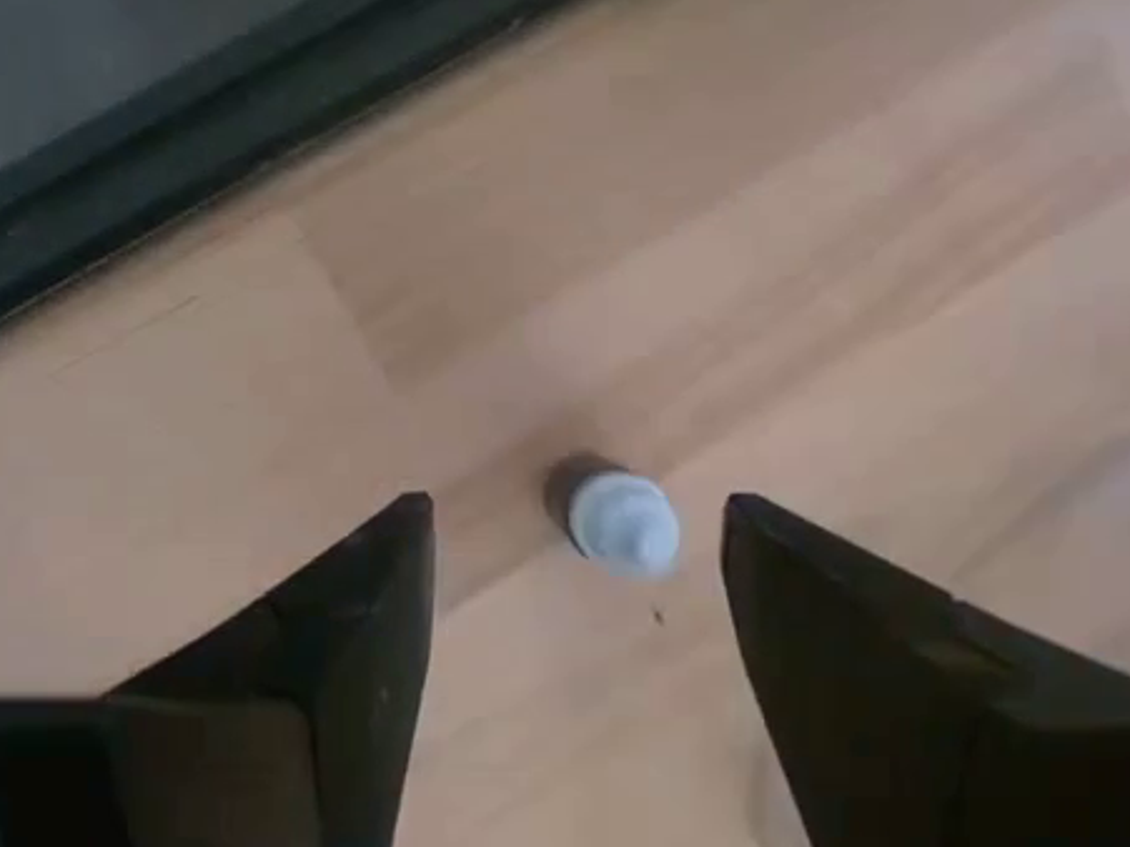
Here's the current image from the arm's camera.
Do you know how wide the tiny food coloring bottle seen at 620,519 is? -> 1.8 centimetres.
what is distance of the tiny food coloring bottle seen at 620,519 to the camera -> 15.1 centimetres.
